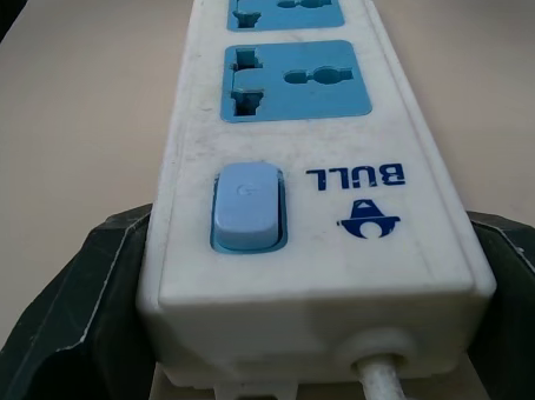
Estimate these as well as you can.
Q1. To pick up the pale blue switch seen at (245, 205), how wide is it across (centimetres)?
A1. 1.0 centimetres

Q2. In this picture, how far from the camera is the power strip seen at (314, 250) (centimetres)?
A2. 7.2 centimetres

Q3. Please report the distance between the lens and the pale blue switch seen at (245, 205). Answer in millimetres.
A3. 74 millimetres

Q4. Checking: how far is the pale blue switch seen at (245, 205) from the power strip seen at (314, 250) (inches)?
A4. 0.5 inches

